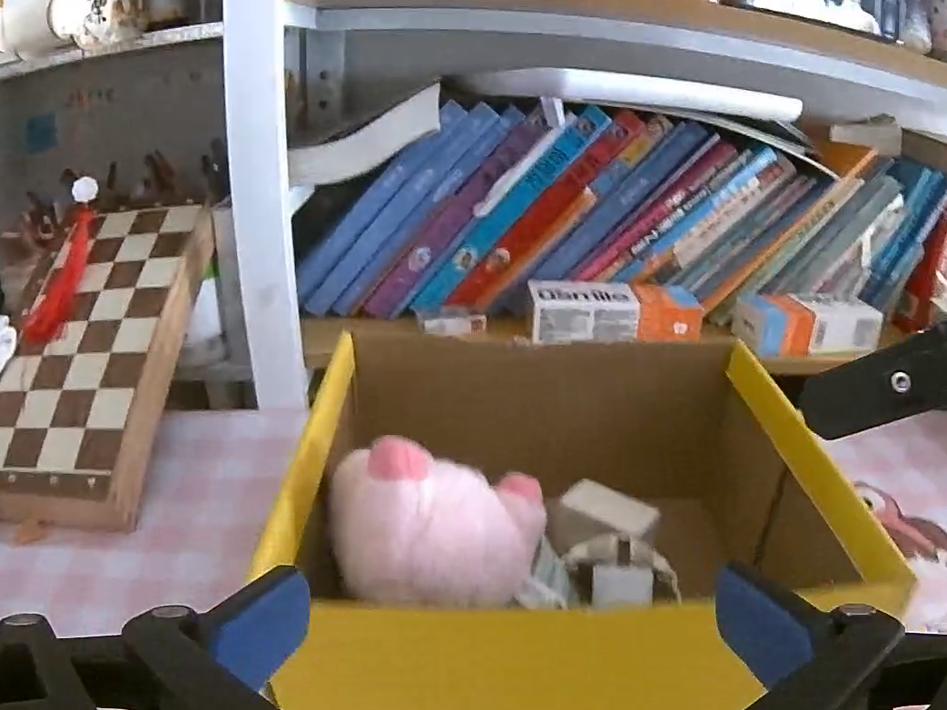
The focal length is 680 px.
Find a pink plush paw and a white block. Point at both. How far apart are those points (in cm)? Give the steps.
Pink plush paw: pixel (432, 527), depth ~ 24.5 cm
White block: pixel (605, 508), depth ~ 37.4 cm
Offset across the image ~ 8.1 cm
Depth offset = 37.4 - 24.5 = 12.9 cm
Distance = sqrt(offset across the image**2 + depth offset**2) = sqrt(8.1**2 + 12.9**2) = 15.2 cm
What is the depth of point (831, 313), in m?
0.575
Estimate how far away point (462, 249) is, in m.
0.571
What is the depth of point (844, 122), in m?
0.664
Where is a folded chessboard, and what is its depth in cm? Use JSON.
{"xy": [87, 363], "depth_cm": 40.4}
